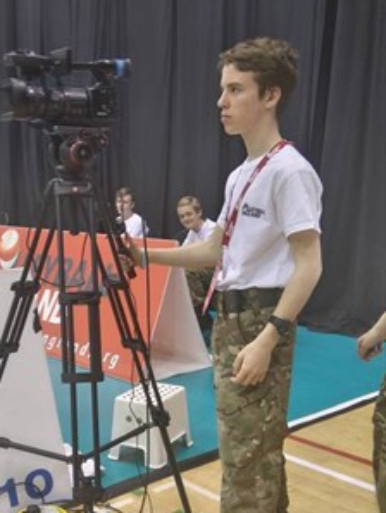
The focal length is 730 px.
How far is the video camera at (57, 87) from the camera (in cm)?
180.4
